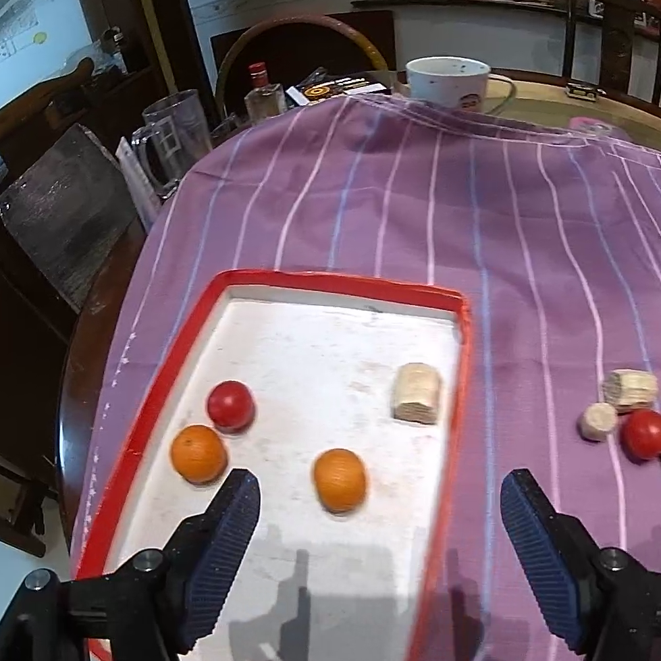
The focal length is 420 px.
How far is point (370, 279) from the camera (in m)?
0.29
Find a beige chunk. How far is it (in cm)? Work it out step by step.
Position in the image: (417, 392)
Endpoints: (413, 422), (420, 363)
Apparent span = sqrt((420 - 413)^2 + (422 - 363)^2) = 59 px
True span: about 3.6 cm
Depth = focal length * true span / apparent span = 420 * 3.6 / 59 = 25.6 cm
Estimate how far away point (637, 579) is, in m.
0.06
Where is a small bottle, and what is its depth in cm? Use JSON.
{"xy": [263, 97], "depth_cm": 53.3}
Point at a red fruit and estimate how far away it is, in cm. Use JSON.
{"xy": [229, 404], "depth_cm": 25.0}
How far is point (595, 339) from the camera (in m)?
0.28
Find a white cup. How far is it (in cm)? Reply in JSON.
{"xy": [449, 84], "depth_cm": 38.4}
